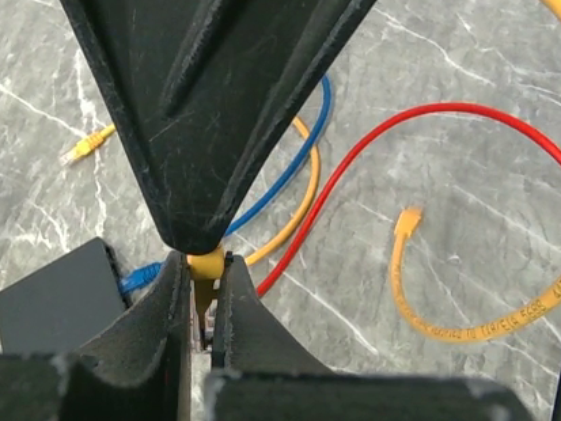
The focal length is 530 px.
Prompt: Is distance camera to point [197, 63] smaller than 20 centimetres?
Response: yes

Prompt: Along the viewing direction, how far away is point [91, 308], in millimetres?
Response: I'd say 381 millimetres.

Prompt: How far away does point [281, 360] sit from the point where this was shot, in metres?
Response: Roughly 0.078 metres.

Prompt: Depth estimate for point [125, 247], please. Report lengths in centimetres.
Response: Estimated at 42.7 centimetres.

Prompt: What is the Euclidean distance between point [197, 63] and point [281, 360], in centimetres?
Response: That's roughly 5.9 centimetres.

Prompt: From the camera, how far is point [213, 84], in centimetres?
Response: 10.8 centimetres.

